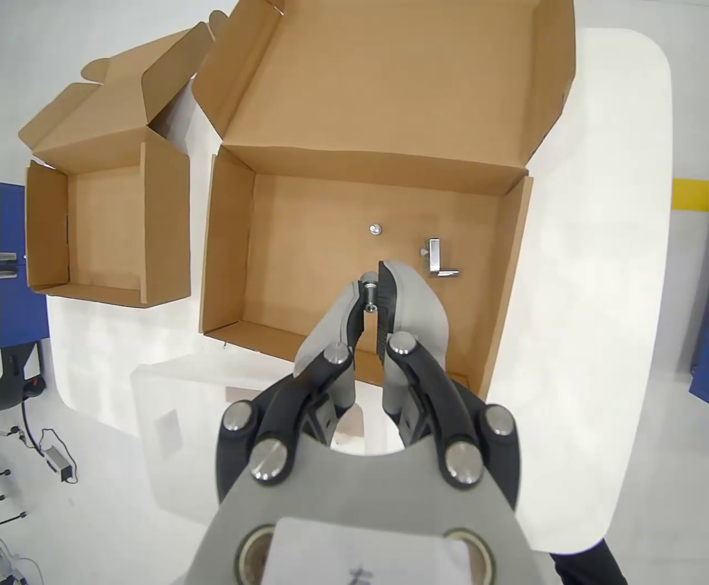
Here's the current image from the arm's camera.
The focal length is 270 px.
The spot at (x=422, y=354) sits 3.4 inches from the camera.
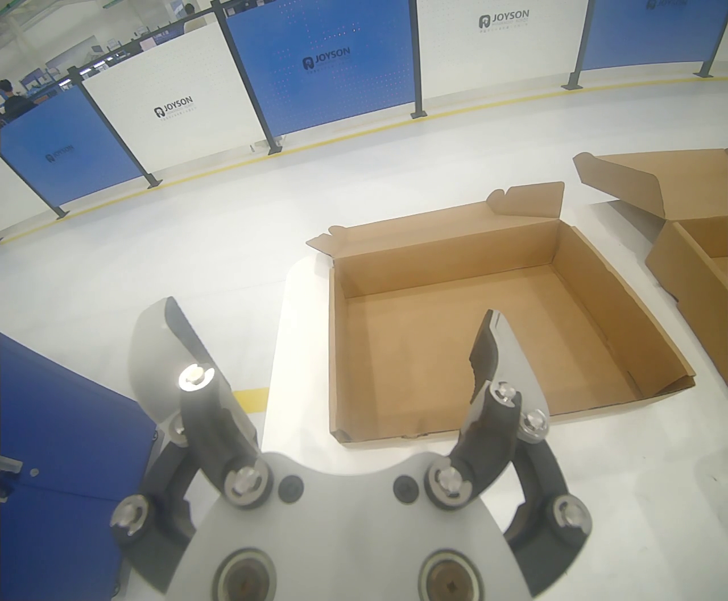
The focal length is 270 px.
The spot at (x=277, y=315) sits 57.6 inches from the camera.
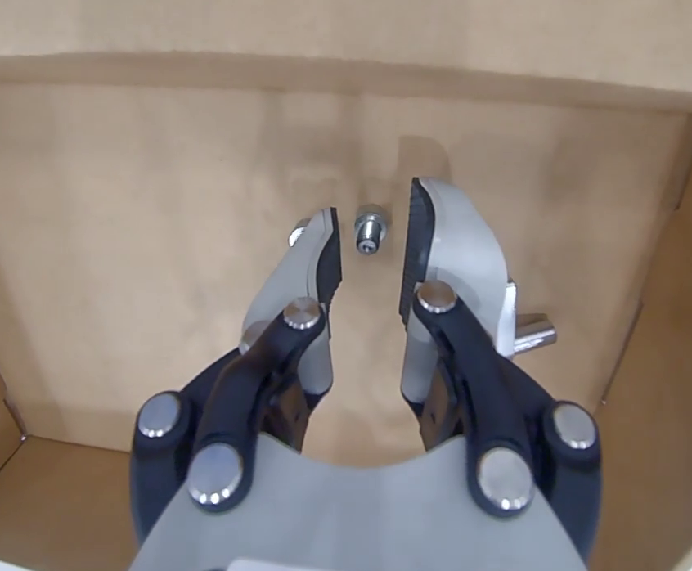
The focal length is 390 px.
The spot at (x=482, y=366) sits 3.1 inches from the camera.
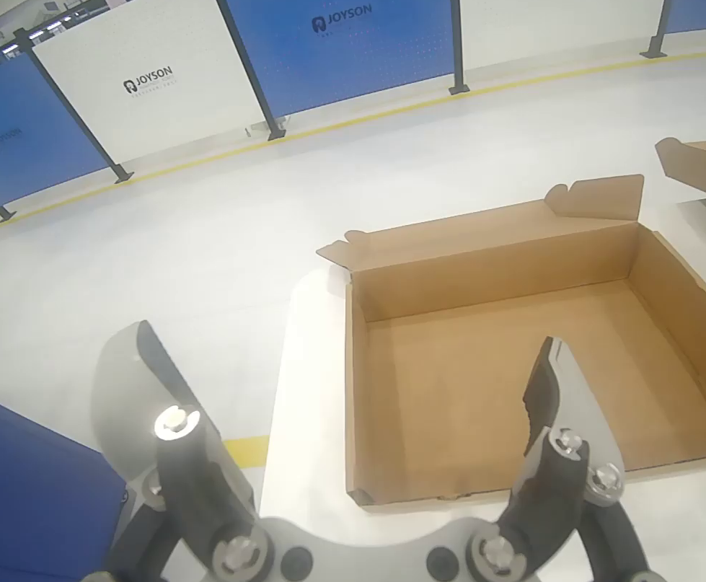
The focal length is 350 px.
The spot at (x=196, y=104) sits 118.5 inches from the camera.
